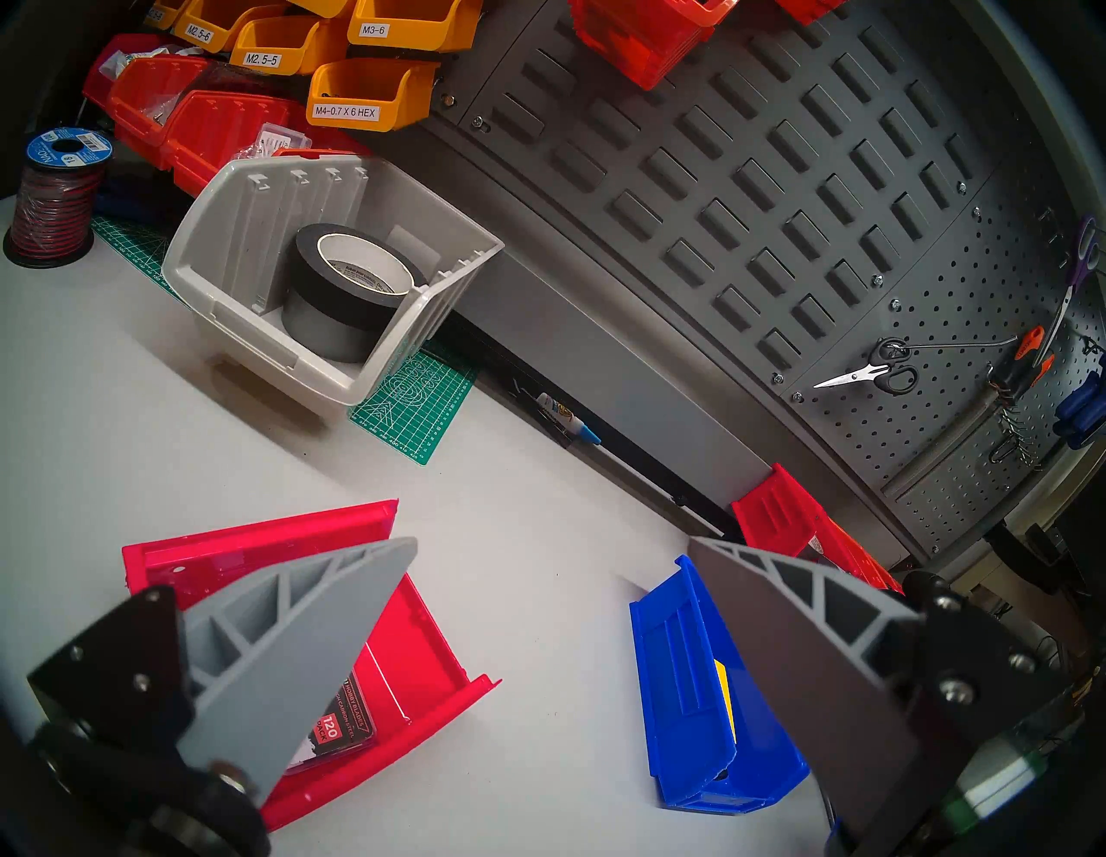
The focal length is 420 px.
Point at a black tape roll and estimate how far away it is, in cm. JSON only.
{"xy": [324, 263], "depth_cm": 28.1}
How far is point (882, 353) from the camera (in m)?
0.430
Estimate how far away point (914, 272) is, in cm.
39.7
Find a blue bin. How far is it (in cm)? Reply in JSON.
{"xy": [704, 772], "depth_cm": 24.3}
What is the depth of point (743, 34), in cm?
30.9
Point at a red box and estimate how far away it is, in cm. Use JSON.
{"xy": [412, 683], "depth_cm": 21.8}
